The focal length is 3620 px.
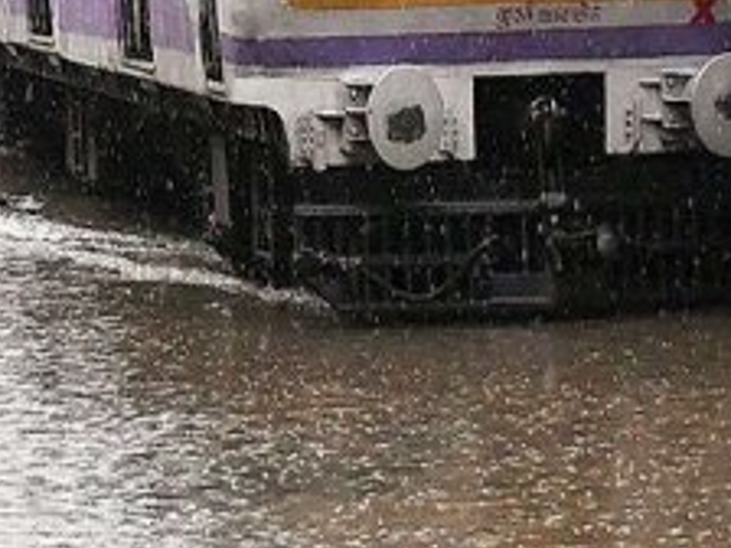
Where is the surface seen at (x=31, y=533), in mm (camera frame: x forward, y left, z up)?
(9429, 868, -673)

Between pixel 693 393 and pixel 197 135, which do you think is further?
pixel 197 135

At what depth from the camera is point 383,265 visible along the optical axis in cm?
1351

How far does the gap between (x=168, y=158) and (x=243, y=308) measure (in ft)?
13.5

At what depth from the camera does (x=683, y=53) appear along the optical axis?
44.5ft

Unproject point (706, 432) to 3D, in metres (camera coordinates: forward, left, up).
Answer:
(10.90, -1.03, -0.48)

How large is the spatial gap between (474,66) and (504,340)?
3.42 ft

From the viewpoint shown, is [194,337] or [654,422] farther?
[194,337]

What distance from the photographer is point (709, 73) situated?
531 inches

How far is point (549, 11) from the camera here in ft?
43.8

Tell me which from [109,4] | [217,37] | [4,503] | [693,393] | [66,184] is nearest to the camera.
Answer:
[4,503]

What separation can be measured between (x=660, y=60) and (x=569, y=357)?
1.47m

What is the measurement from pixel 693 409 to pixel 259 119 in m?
2.86

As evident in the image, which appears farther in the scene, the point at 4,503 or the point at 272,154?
the point at 272,154

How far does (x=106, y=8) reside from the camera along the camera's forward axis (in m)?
16.7

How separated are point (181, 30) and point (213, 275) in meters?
1.16

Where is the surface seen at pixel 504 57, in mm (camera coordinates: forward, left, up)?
(13387, -514, 805)

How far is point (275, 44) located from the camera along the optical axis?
1330cm

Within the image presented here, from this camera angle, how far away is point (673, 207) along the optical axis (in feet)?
45.2

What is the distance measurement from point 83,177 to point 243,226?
476 centimetres

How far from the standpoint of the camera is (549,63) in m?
13.4

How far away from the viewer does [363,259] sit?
13453mm

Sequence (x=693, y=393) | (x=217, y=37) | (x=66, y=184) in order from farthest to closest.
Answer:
(x=66, y=184), (x=217, y=37), (x=693, y=393)
